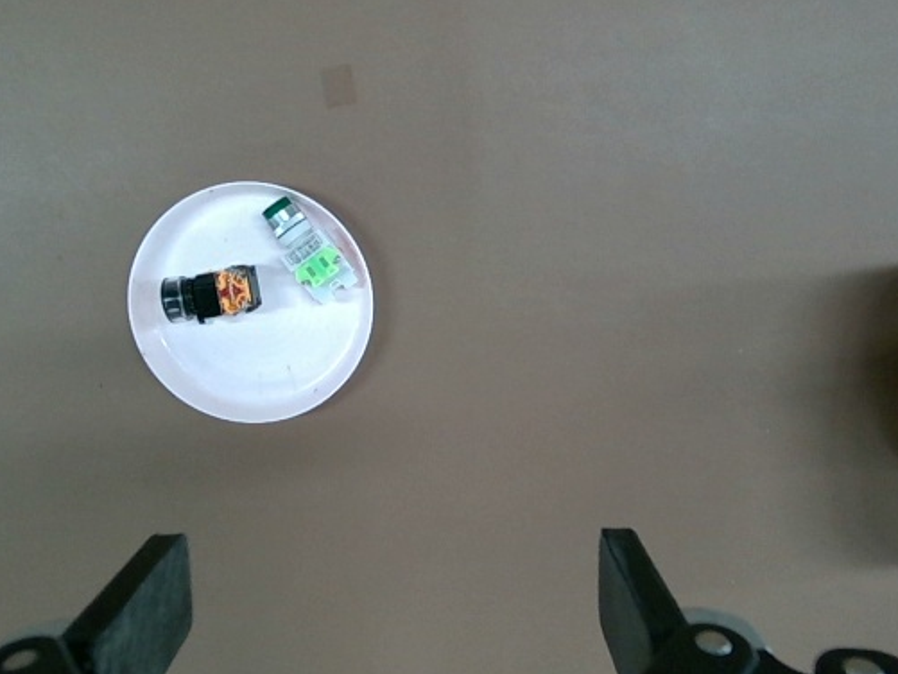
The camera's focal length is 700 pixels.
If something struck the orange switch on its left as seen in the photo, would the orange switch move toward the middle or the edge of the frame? the middle
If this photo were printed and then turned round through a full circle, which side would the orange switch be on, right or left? left
